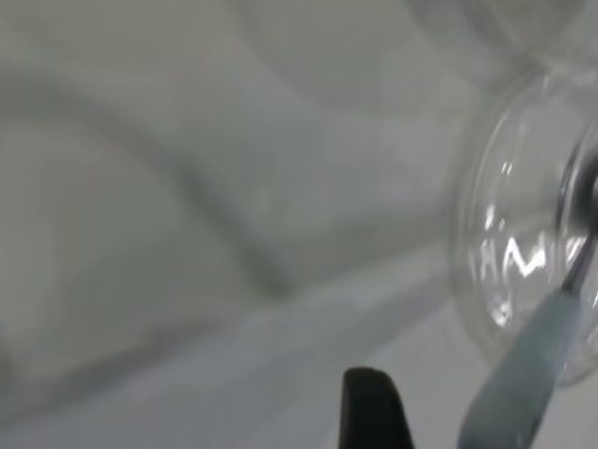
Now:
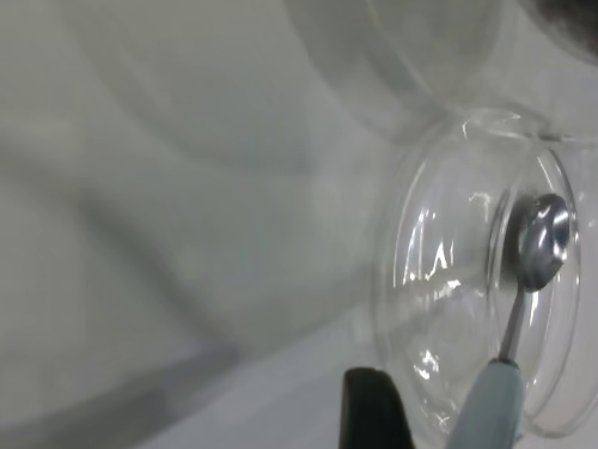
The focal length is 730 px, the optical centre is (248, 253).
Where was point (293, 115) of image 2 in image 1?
[389, 58]
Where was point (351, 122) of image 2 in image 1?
[441, 68]
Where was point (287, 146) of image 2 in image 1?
[381, 86]
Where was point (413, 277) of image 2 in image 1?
[491, 218]
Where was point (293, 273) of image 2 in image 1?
[379, 202]
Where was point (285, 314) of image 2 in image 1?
[369, 238]
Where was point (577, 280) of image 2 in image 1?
out of view
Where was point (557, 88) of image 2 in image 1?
out of view
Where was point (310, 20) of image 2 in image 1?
out of view
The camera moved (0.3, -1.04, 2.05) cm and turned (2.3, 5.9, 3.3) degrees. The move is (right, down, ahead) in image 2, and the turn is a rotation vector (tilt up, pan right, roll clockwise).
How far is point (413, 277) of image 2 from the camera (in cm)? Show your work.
In image 1: (491, 218)
Lens distortion: small
Corrected for the turn = (491, 218) rotated by (-2.3, -5.9, -3.3) degrees = (408, 237)
Disparity in y = 237 - 277 = -40 px
Pixels from centre = 237 - 253 = -16 px
Depth = (focal length * move down - pixels from centre * move ahead) / disparity = (730 * (-1.04) - (-16) * 2.05) / (-40) = (-759.2 - (-32.8)) / (-40) = -726.4 / (-40) = 18.2 cm
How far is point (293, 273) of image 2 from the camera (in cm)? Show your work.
In image 1: (379, 202)
Lens distortion: small
Corrected for the turn = (379, 202) rotated by (-2.3, -5.9, -3.3) degrees = (300, 227)
Disparity in y = 227 - 273 = -46 px
Pixels from centre = 227 - 253 = -26 px
Depth = (focal length * move down - pixels from centre * move ahead) / disparity = (730 * (-1.04) - (-26) * 2.05) / (-46) = (-759.2 - (-53.3)) / (-46) = -705.9 / (-46) = 15.3 cm
